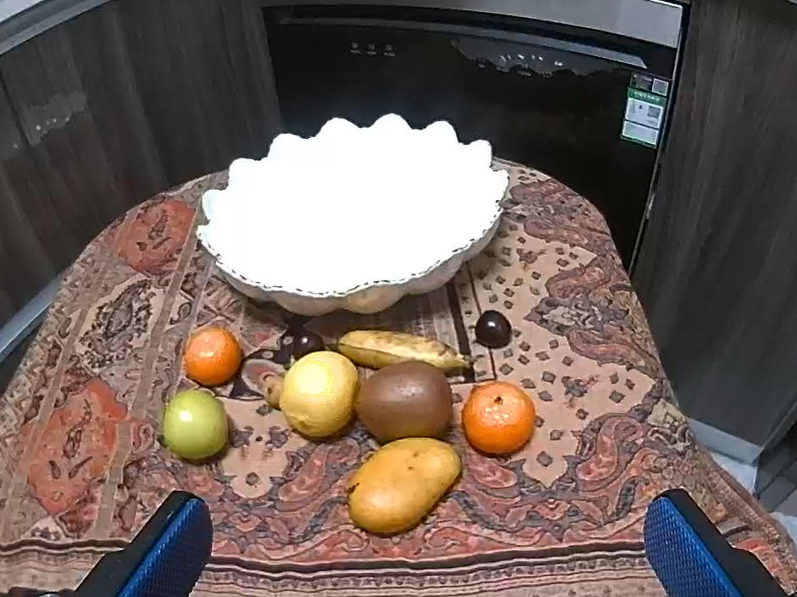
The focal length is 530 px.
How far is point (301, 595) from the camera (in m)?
0.280
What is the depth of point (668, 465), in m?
0.325
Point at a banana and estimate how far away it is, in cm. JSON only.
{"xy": [369, 347], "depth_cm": 38.8}
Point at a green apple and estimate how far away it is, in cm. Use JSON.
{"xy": [194, 416], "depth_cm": 32.9}
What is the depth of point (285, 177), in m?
0.530
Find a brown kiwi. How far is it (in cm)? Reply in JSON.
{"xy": [407, 398], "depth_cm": 32.6}
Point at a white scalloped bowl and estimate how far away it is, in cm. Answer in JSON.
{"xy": [350, 216], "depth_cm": 52.4}
